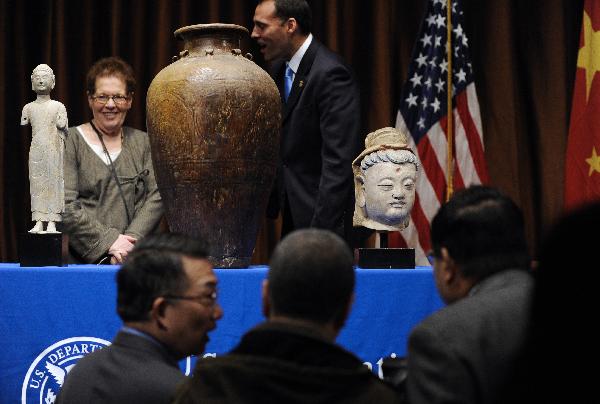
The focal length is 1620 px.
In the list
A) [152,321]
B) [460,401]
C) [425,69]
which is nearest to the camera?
[460,401]

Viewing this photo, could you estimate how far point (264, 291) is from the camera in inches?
123

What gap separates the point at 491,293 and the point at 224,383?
2.30ft

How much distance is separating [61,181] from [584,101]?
152 inches

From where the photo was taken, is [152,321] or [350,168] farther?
[350,168]

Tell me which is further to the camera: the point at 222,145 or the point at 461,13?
the point at 461,13

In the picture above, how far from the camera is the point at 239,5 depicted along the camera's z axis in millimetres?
10013

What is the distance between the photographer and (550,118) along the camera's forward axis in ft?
33.0

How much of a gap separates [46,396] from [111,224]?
1413 mm

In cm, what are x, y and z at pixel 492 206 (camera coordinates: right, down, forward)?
(41, 1, 349)

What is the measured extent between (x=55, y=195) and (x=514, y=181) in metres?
4.44

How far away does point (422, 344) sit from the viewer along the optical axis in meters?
3.04

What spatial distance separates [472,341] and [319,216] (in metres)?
3.52

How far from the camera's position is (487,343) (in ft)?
10.00

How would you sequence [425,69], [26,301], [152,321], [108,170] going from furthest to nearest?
[425,69]
[108,170]
[26,301]
[152,321]

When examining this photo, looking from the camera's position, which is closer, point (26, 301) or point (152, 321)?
point (152, 321)

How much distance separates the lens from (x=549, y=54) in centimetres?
1001

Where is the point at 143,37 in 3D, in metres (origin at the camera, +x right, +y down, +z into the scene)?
(-0.96, -1.01, 9.97)

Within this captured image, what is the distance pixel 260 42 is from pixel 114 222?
0.98 metres

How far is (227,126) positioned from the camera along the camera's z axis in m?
6.02

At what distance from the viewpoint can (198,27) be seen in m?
6.30

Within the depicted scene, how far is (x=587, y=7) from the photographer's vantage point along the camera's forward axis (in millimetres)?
9129

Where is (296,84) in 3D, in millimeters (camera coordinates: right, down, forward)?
(-15, -490, 6769)
